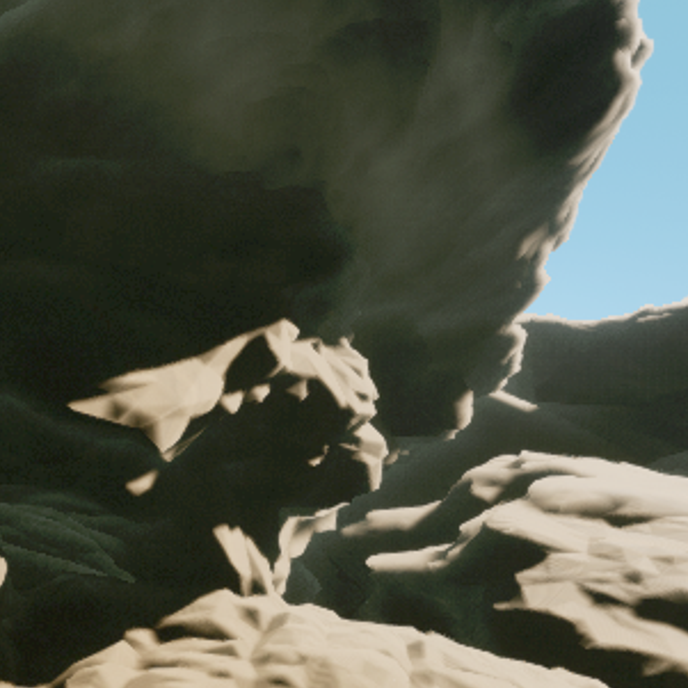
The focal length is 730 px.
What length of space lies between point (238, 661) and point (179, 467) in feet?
13.9

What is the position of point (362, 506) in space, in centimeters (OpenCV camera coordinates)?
(100, 1055, 4826)

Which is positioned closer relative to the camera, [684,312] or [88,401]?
[88,401]

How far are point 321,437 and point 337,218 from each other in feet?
22.5

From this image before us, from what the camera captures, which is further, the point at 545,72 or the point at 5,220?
the point at 545,72

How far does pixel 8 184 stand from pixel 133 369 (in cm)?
677

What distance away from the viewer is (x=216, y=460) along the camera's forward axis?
1636 cm

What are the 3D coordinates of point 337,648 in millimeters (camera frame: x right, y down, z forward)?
(-169, 5327, 12967)

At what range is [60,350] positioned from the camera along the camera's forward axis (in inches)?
471

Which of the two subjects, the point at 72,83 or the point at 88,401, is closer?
the point at 88,401

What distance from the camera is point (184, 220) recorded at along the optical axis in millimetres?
15802

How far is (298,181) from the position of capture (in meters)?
19.6

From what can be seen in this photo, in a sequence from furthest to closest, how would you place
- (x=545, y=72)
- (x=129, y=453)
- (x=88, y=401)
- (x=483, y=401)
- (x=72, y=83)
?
(x=483, y=401) → (x=545, y=72) → (x=72, y=83) → (x=129, y=453) → (x=88, y=401)

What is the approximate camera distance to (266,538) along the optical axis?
55.6ft

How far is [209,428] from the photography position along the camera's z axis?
620 inches

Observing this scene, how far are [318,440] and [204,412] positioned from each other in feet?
14.7

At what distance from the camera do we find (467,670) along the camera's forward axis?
13053mm

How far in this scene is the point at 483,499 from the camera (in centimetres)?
3113

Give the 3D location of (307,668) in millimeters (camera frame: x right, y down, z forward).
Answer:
(-643, 5322, 12077)

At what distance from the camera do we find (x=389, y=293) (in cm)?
2901

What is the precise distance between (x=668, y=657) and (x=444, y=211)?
16.3m

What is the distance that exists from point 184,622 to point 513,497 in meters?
19.2

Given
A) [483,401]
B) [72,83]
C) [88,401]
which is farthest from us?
[483,401]
